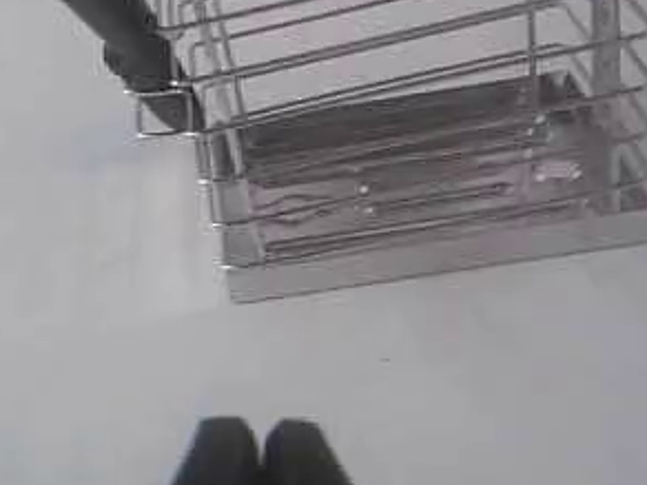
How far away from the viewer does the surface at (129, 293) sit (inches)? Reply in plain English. The surface at (129, 293) sits 14.7 inches from the camera.
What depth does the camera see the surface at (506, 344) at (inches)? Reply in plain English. By my estimate, the surface at (506, 344) is 13.5 inches from the camera.
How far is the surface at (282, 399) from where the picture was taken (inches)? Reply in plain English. The camera sees the surface at (282, 399) at a depth of 13.1 inches.
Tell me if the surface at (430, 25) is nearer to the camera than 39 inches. yes
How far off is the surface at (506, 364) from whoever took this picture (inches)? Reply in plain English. From where the picture was taken, the surface at (506, 364) is about 13.2 inches away.
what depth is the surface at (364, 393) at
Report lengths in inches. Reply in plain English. The surface at (364, 393) sits 13.1 inches from the camera.
